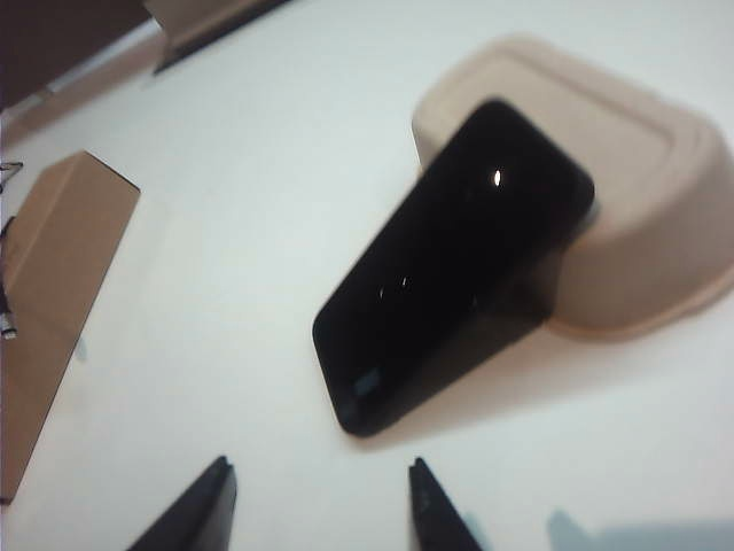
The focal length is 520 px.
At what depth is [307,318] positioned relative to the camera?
1.043 ft

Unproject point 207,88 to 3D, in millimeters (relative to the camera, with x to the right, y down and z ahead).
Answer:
(-185, -206, 583)

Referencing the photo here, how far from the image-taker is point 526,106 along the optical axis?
24.7 cm

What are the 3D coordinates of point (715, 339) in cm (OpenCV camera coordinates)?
(13.1, 2.5, 20.1)

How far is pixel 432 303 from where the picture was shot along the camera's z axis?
227 mm

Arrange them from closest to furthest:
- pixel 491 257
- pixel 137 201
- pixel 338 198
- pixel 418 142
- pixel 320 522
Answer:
pixel 491 257 → pixel 320 522 → pixel 418 142 → pixel 338 198 → pixel 137 201

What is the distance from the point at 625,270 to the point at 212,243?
1.018ft

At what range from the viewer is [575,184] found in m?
0.192

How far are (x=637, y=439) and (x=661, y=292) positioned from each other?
0.189ft

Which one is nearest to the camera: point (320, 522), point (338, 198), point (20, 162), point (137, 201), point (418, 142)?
point (320, 522)

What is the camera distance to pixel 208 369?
34.0 centimetres

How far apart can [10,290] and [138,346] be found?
0.369ft

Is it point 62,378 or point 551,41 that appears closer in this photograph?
point 551,41

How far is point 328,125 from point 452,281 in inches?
9.61

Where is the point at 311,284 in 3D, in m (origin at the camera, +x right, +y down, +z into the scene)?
(-0.040, 0.007, 0.332)

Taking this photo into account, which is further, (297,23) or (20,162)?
(20,162)

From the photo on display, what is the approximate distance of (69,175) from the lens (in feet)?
1.532

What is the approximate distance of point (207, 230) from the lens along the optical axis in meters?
0.429

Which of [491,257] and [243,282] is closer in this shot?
[491,257]

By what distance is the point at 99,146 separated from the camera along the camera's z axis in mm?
659

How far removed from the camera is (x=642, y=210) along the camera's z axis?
18.6cm

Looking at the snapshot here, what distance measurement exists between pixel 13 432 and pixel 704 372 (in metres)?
0.442

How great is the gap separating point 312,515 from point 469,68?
24.4 cm
